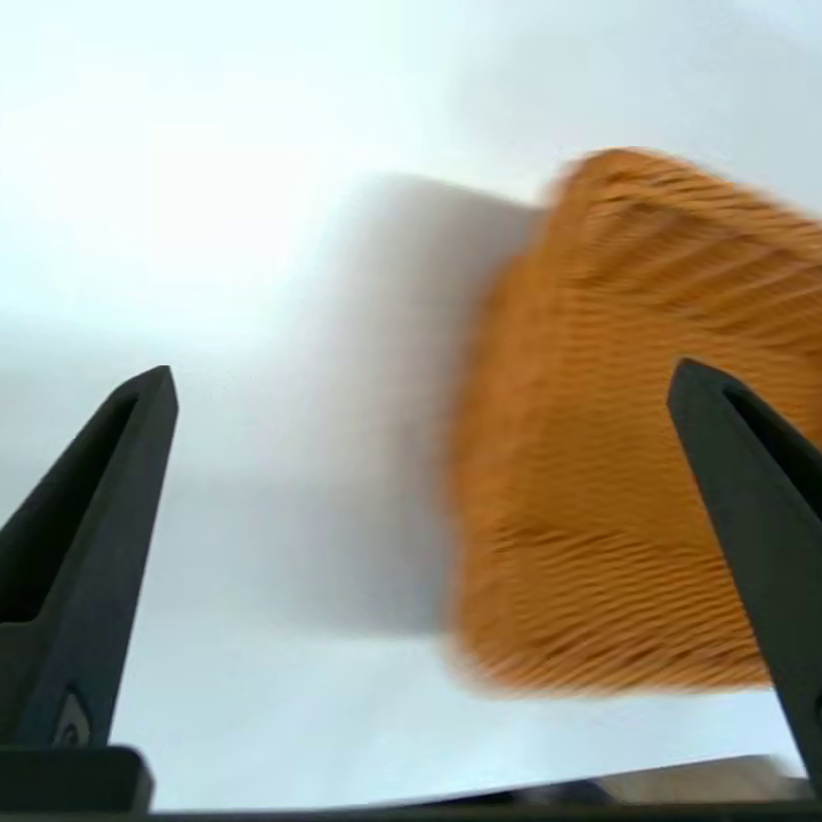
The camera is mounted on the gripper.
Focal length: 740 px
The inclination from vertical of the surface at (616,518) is 81°.
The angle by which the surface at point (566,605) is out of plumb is 21°.
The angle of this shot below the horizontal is 63°.
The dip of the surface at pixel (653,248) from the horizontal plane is 75°.
